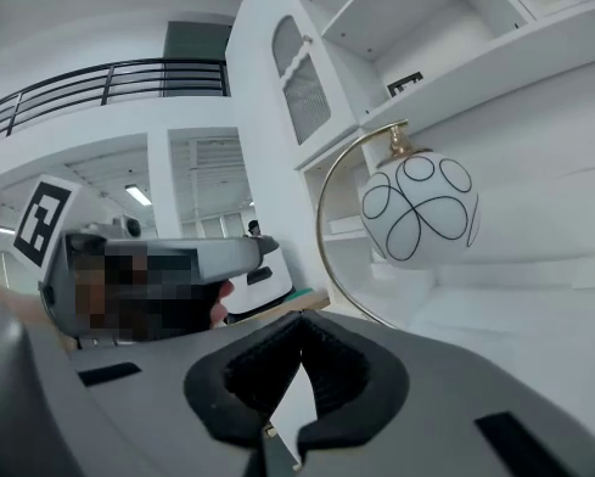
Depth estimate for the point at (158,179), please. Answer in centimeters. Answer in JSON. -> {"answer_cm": 146.7}
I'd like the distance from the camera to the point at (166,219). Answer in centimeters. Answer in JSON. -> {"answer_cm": 149.5}
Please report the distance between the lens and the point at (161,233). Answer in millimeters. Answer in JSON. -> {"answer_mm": 1467}
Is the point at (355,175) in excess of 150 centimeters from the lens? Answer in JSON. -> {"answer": false}
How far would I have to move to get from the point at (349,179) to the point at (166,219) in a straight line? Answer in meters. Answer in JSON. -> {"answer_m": 1.630}
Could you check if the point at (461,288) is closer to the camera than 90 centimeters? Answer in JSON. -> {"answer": true}
